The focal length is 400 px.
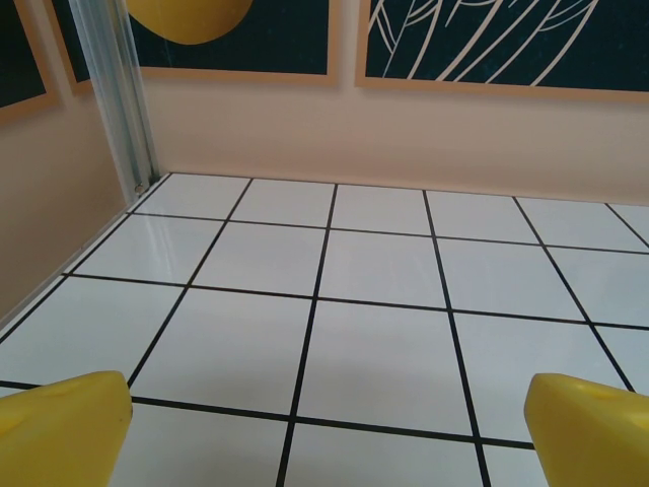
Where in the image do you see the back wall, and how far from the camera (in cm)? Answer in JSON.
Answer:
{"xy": [406, 132], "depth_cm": 46.2}

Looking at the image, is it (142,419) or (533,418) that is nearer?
(533,418)

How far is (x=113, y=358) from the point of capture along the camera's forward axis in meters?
0.252

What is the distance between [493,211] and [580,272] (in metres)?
0.110

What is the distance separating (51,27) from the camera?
377 millimetres

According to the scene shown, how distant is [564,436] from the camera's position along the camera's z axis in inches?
3.02

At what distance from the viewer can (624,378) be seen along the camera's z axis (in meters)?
0.246

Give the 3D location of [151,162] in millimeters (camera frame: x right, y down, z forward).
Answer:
(-220, -106, 513)

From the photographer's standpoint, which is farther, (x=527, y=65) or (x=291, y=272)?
(x=527, y=65)

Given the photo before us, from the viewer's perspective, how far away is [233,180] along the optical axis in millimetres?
472

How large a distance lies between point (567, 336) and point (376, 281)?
139mm

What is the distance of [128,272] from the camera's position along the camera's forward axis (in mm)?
325

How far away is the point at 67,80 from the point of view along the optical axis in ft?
1.312

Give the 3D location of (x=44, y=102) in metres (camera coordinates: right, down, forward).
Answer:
(-0.262, -0.134, 0.373)

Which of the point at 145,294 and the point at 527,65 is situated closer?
the point at 145,294

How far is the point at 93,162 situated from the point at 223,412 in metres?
0.351

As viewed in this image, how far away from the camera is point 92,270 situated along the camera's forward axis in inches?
12.82

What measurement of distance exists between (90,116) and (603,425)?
1.666 feet
